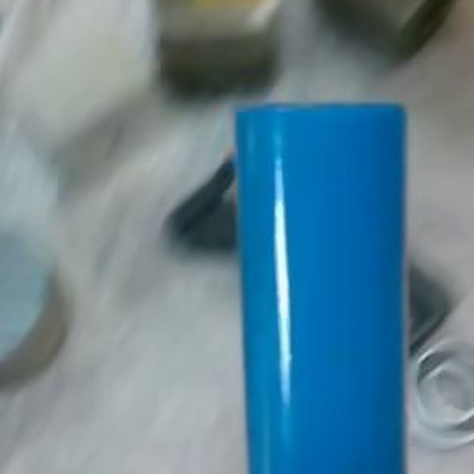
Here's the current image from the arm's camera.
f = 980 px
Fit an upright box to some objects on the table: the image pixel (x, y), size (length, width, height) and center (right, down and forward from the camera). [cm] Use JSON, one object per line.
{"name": "white block", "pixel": [89, 102], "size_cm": [4.2, 3.5, 3.6], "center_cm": [-4.7, -4.1, 32.6]}

